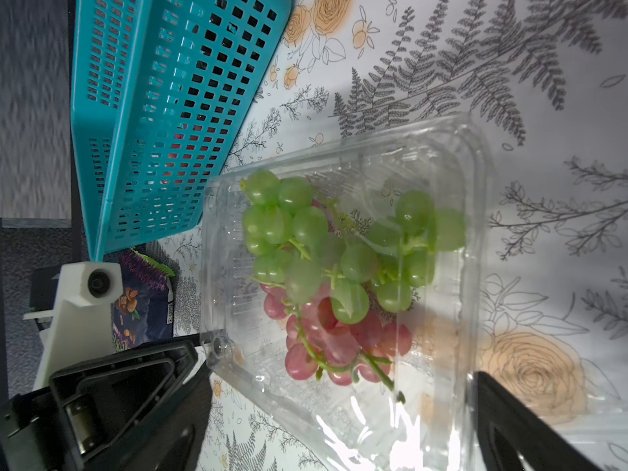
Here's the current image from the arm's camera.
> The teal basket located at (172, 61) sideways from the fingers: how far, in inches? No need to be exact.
left 5 inches
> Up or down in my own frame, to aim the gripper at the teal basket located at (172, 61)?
up
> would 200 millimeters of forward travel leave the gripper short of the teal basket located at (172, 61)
no
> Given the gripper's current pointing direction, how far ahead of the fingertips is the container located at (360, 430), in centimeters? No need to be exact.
5 centimeters
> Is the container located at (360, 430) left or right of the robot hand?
right
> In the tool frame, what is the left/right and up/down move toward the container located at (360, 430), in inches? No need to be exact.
right 1 inch, then down 4 inches
